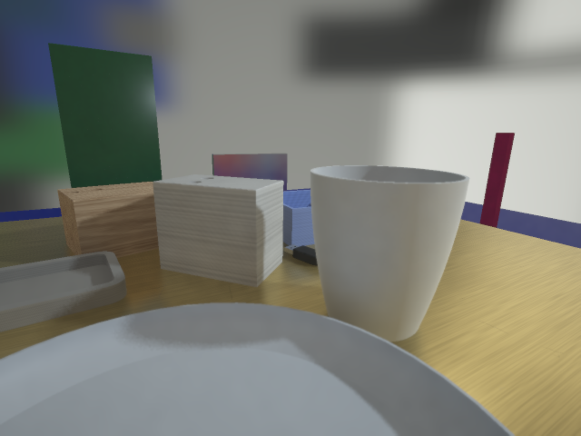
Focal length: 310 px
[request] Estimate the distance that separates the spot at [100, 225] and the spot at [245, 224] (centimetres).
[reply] 14 centimetres
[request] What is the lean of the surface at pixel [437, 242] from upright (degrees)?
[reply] 7°
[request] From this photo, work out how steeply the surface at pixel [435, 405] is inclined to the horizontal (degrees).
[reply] 43°
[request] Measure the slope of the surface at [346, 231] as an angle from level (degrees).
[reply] 84°
